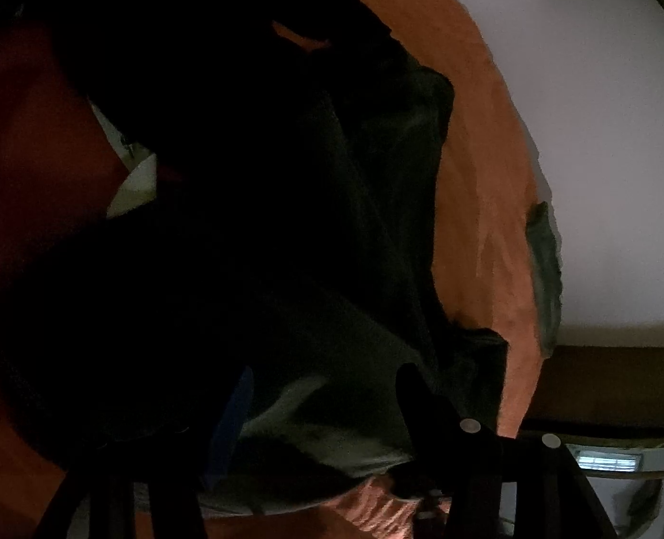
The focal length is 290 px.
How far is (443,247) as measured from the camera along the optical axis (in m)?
0.375

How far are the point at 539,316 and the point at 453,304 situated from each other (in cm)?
69.0

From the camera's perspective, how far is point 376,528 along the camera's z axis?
264 millimetres

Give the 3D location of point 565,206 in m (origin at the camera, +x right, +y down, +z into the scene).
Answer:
(1.075, -0.314, 1.022)

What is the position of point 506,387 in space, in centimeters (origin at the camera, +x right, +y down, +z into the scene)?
(42.9, 27.8, 58.5)

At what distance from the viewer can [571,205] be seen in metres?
0.996

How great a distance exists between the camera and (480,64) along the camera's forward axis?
66.3 centimetres

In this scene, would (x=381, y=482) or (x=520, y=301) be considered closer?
(x=381, y=482)

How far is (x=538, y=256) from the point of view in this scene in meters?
0.766

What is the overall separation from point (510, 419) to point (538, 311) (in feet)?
1.244

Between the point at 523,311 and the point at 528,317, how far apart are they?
0.072 metres

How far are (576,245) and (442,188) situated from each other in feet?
4.002

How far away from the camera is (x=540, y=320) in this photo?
0.814m

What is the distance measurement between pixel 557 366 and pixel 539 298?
0.744 metres

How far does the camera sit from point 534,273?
769 mm

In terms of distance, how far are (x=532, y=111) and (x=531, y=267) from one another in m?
0.745

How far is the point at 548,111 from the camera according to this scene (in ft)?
2.830

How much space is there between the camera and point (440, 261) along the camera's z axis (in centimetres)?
36.7

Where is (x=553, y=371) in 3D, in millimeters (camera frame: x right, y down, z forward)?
(1166, 508, 1149)
